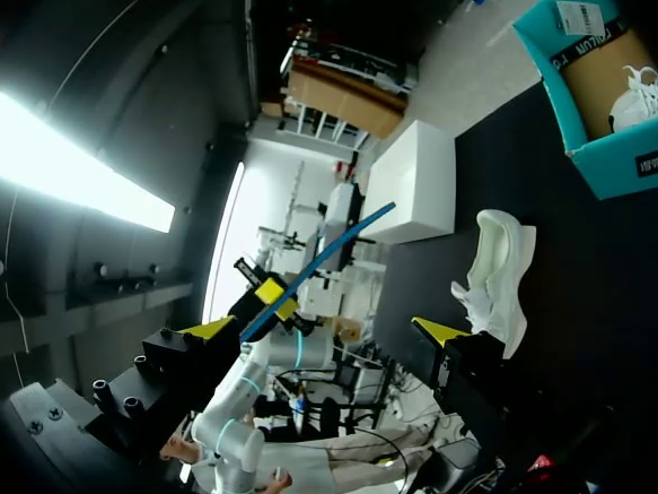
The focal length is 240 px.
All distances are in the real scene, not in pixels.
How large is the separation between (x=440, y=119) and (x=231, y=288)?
15.532 ft

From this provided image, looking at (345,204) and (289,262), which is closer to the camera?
(345,204)

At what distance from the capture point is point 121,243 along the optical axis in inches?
89.62

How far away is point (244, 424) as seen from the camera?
18.04 inches

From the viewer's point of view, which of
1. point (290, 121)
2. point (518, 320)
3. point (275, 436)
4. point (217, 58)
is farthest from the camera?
point (290, 121)

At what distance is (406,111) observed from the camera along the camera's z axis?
283.1cm

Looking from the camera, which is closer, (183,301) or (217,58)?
(217,58)

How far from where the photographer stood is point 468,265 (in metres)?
0.489

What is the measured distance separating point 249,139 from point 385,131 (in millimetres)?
3111

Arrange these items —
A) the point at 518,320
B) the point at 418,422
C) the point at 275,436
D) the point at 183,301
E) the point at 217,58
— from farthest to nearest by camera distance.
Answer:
the point at 183,301 > the point at 217,58 > the point at 275,436 > the point at 418,422 > the point at 518,320

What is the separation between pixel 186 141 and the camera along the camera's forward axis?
342.3cm

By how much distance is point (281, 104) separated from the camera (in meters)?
4.176

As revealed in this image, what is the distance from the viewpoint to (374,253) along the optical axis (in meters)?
2.933

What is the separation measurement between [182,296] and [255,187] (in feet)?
9.666

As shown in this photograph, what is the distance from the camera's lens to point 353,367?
190.3 centimetres

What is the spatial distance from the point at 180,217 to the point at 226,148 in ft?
6.235

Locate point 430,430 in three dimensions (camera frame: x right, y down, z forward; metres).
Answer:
(0.680, 1.227, 1.141)

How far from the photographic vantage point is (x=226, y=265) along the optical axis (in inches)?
186.25

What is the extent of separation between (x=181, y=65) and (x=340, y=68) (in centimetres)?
235.2

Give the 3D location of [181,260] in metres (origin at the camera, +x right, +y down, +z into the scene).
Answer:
(-3.197, 0.325, 4.474)

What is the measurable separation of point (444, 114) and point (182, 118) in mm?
3772

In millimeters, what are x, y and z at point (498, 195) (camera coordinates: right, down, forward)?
(375, -110, 423)

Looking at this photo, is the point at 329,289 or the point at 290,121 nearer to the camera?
the point at 329,289
